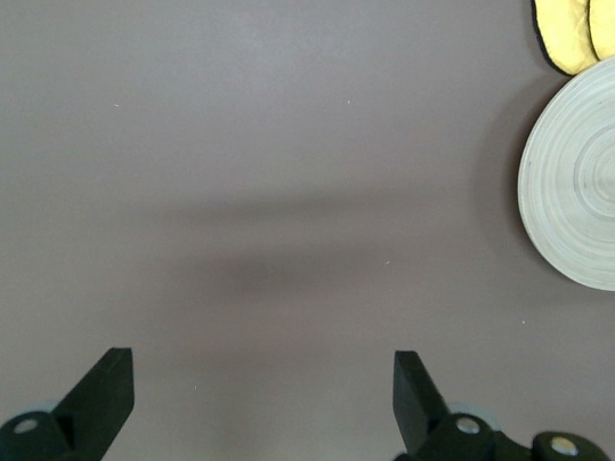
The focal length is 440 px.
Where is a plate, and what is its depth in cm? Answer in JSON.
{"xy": [582, 204], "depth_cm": 55.6}
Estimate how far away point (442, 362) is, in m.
0.61
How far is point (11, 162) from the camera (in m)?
0.54
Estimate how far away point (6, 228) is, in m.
0.56
